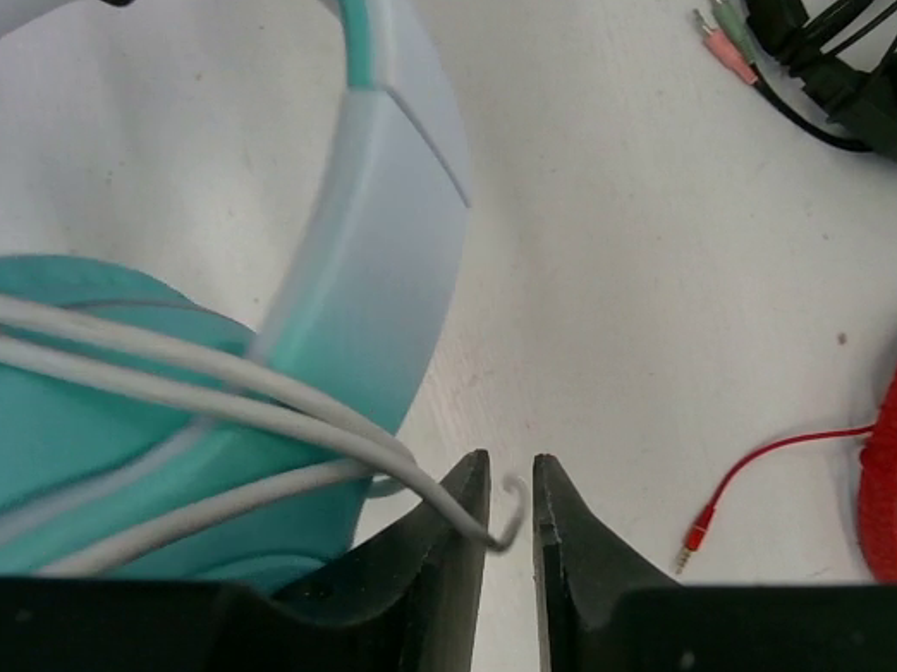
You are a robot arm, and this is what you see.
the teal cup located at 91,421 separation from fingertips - 8.9 cm
